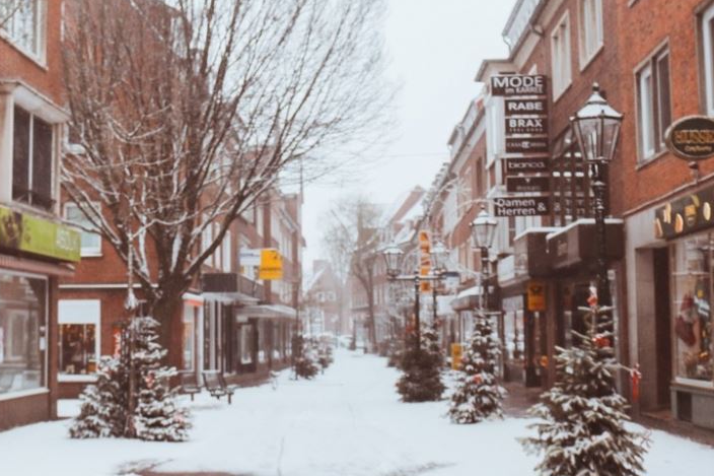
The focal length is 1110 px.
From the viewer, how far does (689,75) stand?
15.9 metres

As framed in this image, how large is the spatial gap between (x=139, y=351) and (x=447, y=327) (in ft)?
157

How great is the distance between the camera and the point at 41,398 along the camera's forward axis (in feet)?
68.5

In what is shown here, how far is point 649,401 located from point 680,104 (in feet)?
17.1

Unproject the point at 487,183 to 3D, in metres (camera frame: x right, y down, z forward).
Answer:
(4.90, -2.07, 41.91)

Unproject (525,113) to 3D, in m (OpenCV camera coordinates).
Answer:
(4.05, -3.00, 26.68)

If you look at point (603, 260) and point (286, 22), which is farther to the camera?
point (286, 22)

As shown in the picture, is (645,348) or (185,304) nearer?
(645,348)

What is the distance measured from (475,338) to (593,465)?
34.8ft

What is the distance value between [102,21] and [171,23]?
1228mm

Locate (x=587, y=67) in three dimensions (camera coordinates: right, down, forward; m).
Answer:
(4.75, -3.51, 22.87)

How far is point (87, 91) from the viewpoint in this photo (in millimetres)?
19950

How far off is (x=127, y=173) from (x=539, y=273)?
32.9 ft

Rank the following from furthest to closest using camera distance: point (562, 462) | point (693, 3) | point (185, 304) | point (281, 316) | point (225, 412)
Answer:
point (281, 316), point (185, 304), point (225, 412), point (693, 3), point (562, 462)

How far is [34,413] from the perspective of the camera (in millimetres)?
20513

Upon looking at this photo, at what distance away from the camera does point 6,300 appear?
63.9ft

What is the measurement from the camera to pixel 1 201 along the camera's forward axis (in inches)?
719

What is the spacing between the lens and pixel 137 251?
22.2 m

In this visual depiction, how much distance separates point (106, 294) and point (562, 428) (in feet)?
70.8

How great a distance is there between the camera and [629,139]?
769 inches

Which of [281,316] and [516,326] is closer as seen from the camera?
[516,326]

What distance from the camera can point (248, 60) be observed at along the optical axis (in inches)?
805

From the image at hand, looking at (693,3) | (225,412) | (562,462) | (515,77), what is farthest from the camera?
(515,77)
